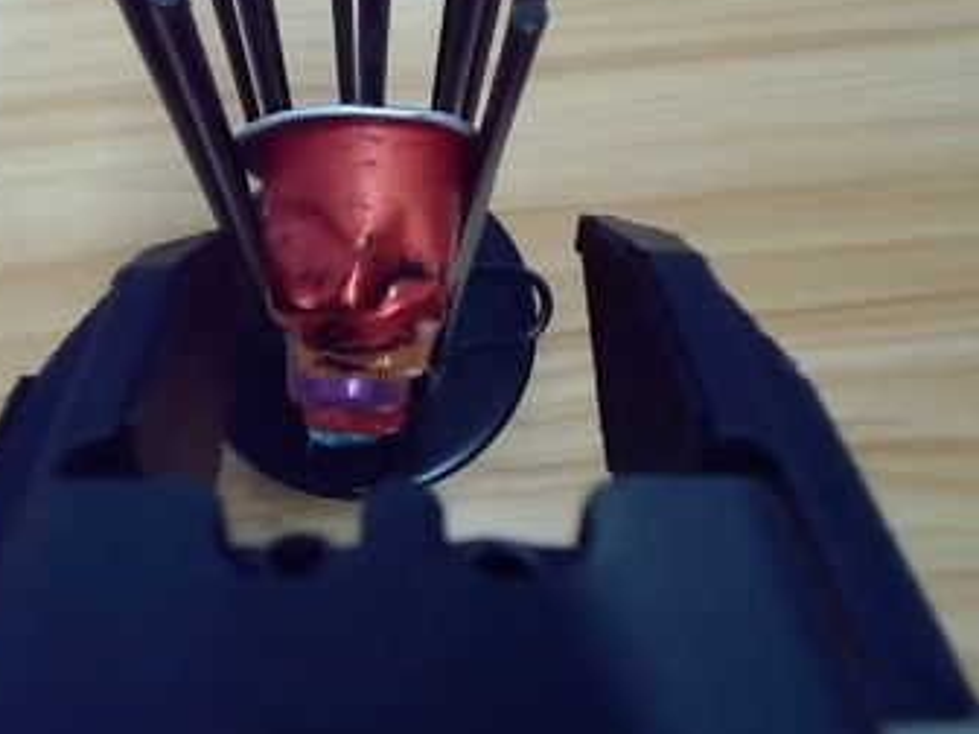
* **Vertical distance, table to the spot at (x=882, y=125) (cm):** 0.0
